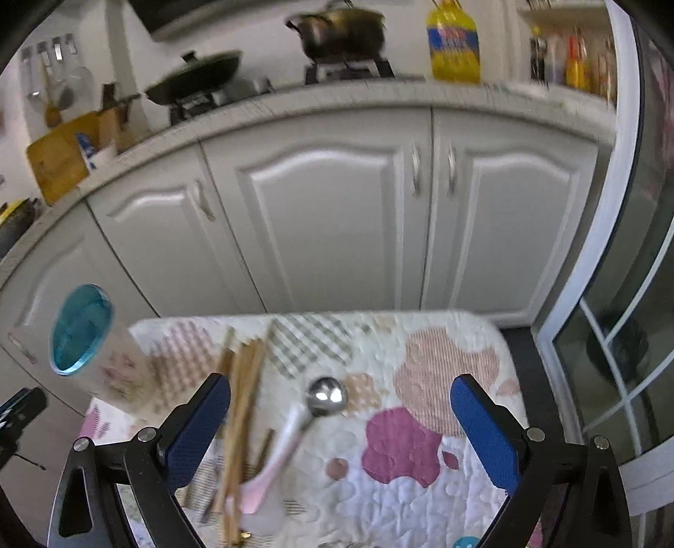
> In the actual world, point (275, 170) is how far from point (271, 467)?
489 mm.
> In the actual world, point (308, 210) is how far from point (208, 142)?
258 mm.
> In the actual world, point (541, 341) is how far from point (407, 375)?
838 mm.
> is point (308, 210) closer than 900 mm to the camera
Yep.
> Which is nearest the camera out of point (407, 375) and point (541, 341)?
Point (407, 375).
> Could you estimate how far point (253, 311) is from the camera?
789 mm.
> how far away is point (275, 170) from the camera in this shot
497 mm.
